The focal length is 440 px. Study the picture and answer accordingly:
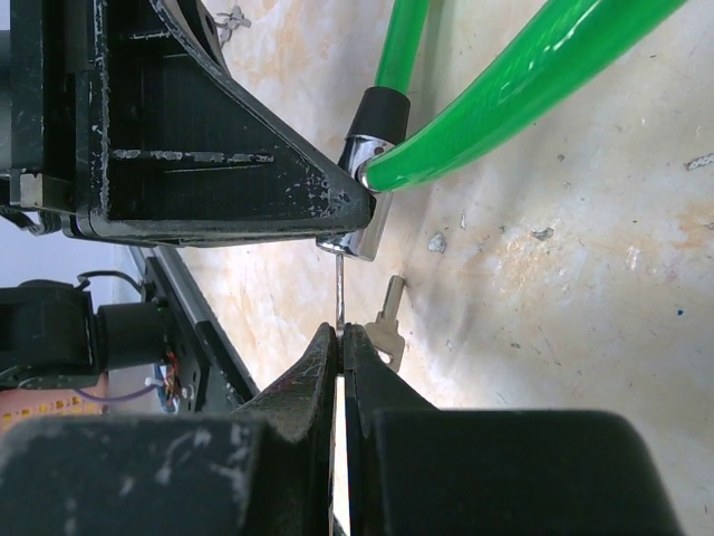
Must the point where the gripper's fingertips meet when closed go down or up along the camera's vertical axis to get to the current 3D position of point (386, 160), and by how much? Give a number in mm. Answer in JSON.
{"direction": "up", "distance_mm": 49}

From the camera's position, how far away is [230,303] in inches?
13.24

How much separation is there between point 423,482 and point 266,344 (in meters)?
0.27

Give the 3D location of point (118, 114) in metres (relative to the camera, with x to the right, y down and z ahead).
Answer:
(-0.072, -0.047, 0.131)

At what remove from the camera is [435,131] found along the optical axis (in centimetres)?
8.4

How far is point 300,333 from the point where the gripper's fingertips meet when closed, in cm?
11.0

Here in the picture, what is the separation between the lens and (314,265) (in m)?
0.24

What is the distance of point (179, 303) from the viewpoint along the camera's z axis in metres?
0.43

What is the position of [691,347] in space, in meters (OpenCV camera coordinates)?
(0.082, 0.019, 0.106)

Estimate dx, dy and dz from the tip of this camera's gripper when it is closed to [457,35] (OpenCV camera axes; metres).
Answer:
(0.040, -0.105, 0.006)

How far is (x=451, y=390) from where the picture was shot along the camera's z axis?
167 millimetres

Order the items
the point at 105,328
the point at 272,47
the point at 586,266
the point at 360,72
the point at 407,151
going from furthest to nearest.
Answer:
the point at 105,328, the point at 272,47, the point at 360,72, the point at 586,266, the point at 407,151

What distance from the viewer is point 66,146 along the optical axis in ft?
0.42

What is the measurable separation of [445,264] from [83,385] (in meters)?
0.37

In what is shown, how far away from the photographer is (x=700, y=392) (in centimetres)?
10.5

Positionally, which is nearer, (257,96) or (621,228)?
(621,228)

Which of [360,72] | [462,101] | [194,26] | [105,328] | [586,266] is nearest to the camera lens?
[462,101]

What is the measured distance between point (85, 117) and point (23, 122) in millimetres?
16

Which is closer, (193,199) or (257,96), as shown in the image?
(193,199)

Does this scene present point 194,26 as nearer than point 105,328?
Yes

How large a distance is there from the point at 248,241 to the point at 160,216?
0.04 metres

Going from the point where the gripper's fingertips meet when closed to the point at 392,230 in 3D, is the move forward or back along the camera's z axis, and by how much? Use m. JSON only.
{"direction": "forward", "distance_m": 0.039}

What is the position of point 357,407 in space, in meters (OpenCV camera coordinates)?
(0.000, 0.025, 0.079)

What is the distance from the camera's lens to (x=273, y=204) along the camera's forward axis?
0.14 m

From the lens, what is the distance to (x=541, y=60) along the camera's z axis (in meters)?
0.06

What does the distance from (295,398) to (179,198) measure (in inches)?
3.36

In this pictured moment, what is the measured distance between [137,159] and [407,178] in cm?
8.3
